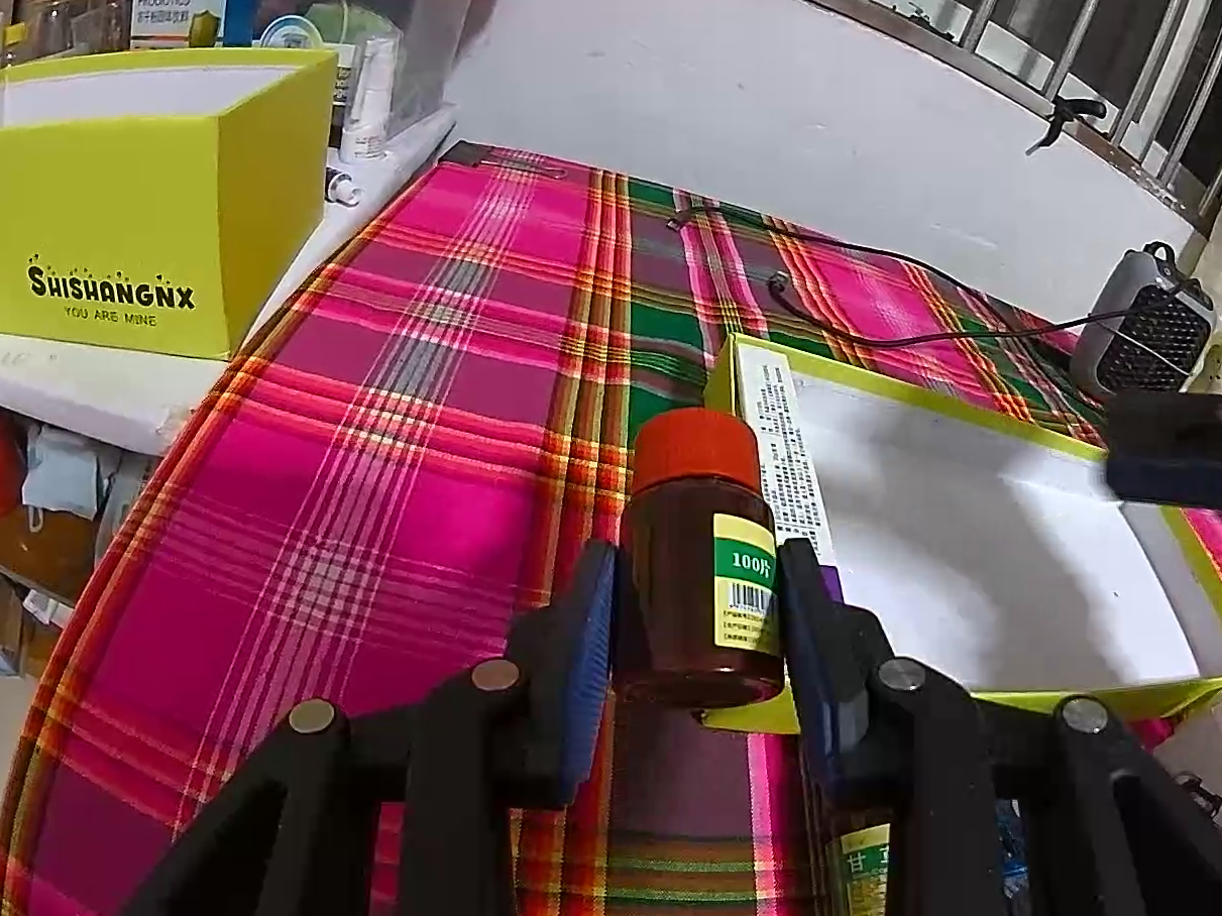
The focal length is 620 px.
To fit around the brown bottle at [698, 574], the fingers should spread 2.8 cm.
